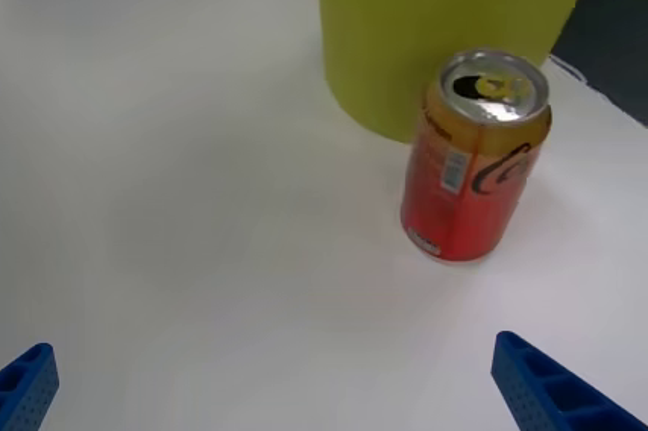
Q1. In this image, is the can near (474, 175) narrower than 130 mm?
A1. Yes

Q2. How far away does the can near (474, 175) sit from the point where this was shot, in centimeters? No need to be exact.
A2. Approximately 30 cm.

